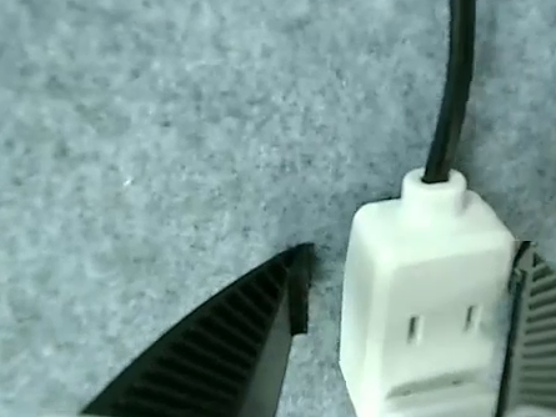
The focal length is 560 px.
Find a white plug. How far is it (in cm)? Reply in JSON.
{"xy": [431, 250], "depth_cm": 9.8}
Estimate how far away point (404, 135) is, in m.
0.108
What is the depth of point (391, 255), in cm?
9.7
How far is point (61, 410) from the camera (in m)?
0.119
